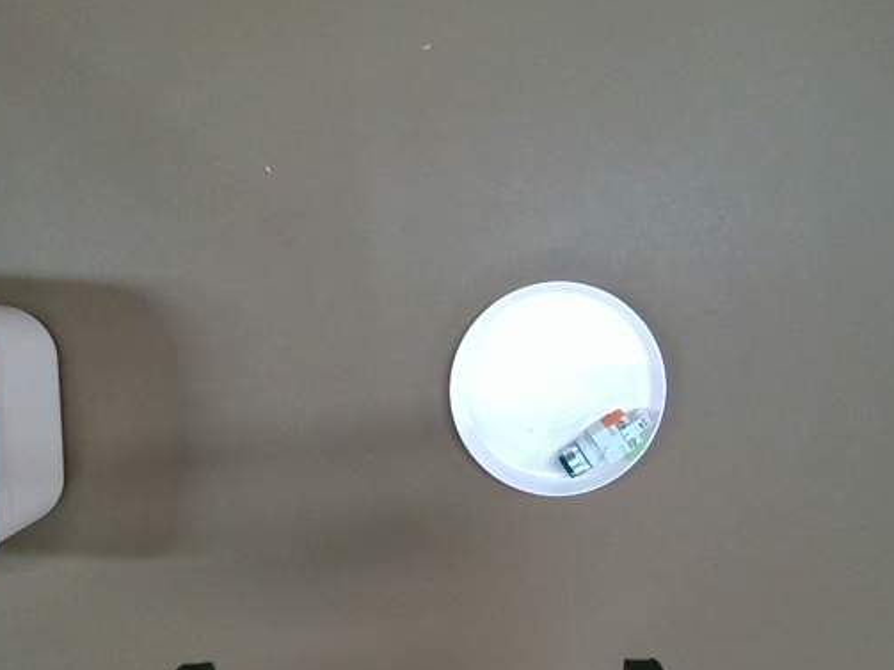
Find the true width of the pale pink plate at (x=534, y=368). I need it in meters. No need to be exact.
Around 0.18 m across.
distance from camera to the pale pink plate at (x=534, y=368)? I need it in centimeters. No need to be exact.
I'd estimate 60 cm.
